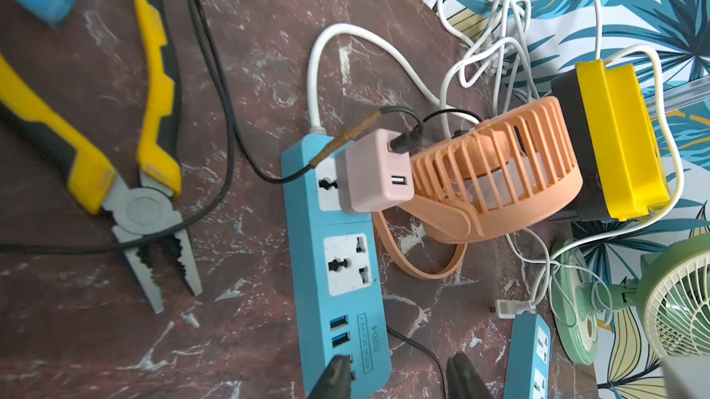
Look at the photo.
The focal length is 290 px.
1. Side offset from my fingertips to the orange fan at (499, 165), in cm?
Maybe 6.9 cm to the right.
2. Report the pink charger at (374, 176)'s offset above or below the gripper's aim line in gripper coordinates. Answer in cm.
The up/down move of the end effector in its own frame that lines it up with the pink charger at (374, 176) is 2.7 cm up.
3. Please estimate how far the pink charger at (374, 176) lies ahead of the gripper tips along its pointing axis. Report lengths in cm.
9.1 cm forward.
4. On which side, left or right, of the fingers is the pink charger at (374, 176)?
The answer is left.
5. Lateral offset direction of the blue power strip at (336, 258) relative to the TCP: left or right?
The answer is left.
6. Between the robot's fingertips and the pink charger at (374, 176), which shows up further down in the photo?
The robot's fingertips are further down in the photo.
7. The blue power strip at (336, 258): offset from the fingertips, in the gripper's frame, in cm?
It's 3.9 cm to the left, 2.4 cm down and 8.6 cm forward.
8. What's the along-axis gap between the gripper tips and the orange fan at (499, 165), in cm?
12.2 cm more.
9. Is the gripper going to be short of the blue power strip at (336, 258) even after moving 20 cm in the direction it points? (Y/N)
N
